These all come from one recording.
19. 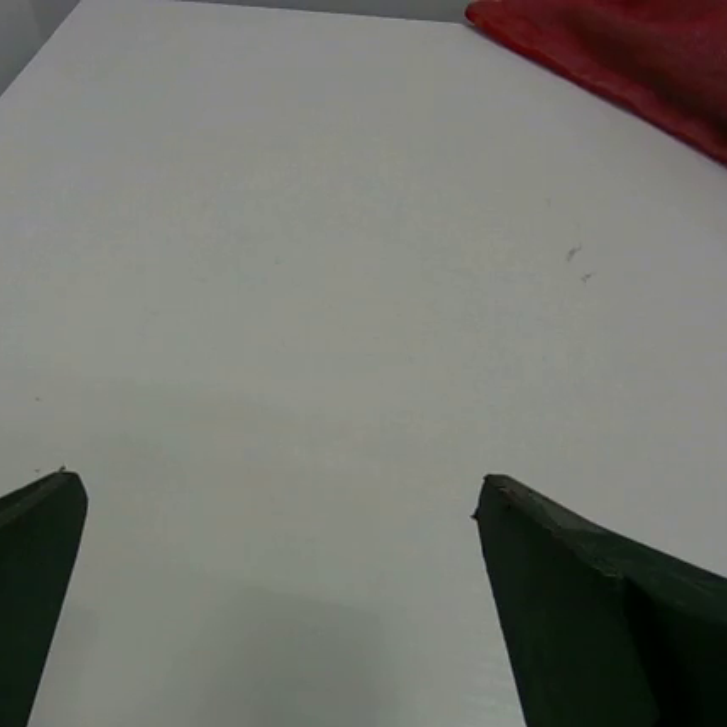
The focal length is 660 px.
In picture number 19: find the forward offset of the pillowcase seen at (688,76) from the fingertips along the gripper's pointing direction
roughly 0.298 meters

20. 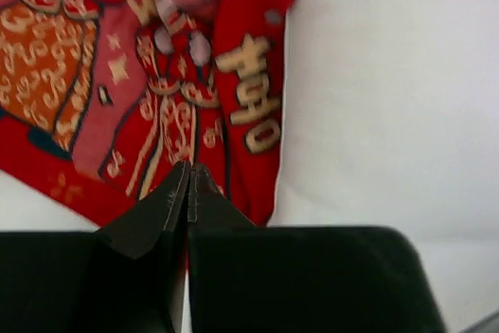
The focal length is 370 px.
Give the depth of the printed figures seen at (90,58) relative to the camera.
roughly 0.321 meters

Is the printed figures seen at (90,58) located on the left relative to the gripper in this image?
yes

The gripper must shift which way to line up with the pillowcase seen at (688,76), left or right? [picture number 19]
right

